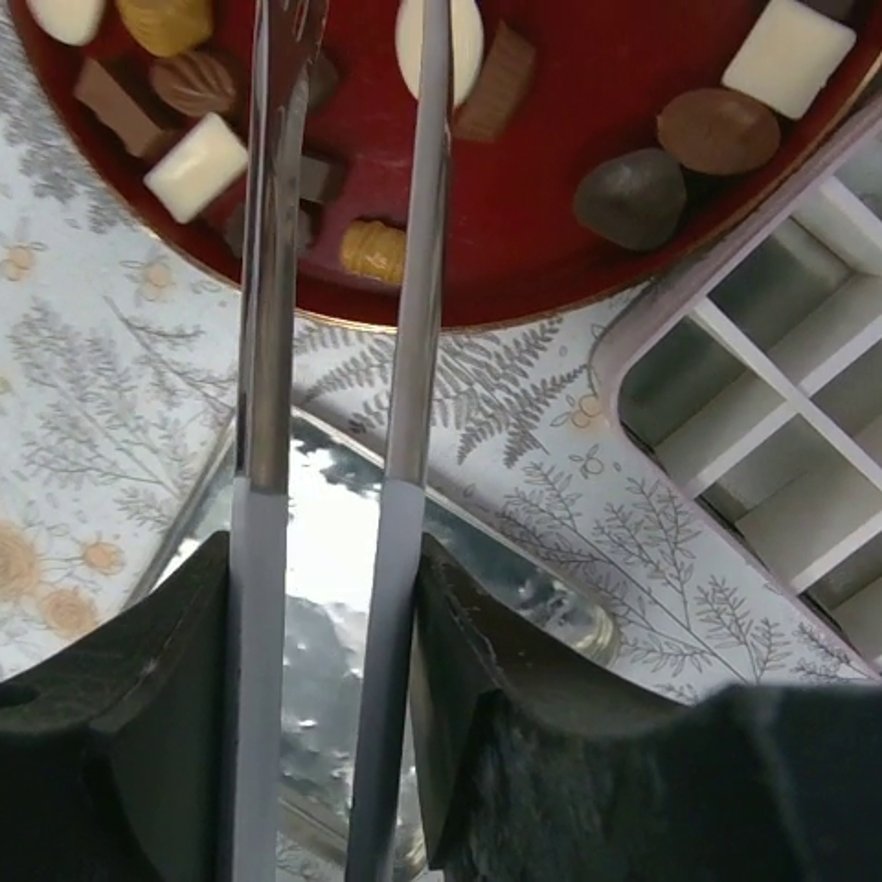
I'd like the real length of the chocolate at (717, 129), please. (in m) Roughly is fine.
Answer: Around 0.04 m long.
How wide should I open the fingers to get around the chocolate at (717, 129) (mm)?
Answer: Approximately 25 mm.
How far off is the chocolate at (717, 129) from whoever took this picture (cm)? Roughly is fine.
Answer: 25 cm.
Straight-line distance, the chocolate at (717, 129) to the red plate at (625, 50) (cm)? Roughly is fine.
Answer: Roughly 4 cm in a straight line.
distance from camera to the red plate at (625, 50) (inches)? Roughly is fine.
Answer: I'd estimate 10 in.
